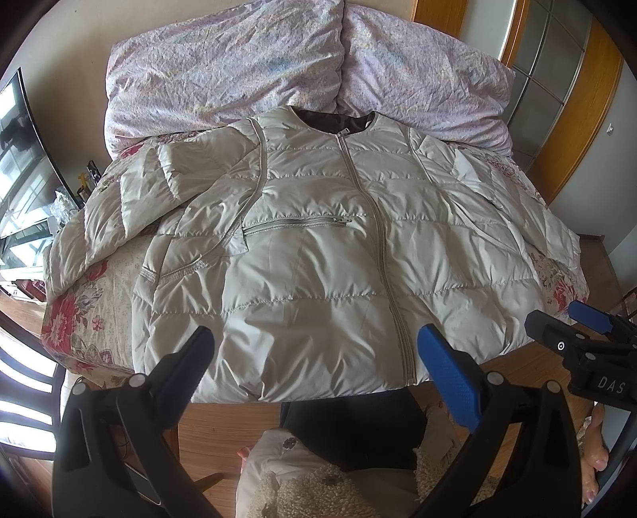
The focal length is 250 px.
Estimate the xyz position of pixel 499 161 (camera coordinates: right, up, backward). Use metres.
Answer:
(0.533, 0.288, -0.524)

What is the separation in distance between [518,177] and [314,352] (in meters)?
0.73

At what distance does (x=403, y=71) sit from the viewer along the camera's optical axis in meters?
0.42

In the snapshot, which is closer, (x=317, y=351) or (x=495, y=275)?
(x=317, y=351)

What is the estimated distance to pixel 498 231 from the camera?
305 mm

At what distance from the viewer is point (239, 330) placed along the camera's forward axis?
0.686ft

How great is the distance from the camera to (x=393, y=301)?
254mm

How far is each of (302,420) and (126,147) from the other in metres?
0.77

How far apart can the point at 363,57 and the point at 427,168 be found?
31.6 cm

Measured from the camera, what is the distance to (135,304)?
0.708 feet

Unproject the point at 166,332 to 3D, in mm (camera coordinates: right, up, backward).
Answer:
(-151, -72, -202)

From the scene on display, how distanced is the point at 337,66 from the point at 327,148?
0.818ft

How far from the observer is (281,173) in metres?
0.35

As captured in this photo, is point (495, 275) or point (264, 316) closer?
point (264, 316)

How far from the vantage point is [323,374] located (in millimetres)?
188

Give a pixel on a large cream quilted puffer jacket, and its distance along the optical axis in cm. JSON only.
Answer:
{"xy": [318, 248], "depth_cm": 25.8}

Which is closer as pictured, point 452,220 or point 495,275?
point 495,275

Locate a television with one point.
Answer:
(19, 160)

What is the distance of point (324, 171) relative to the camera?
1.180 feet
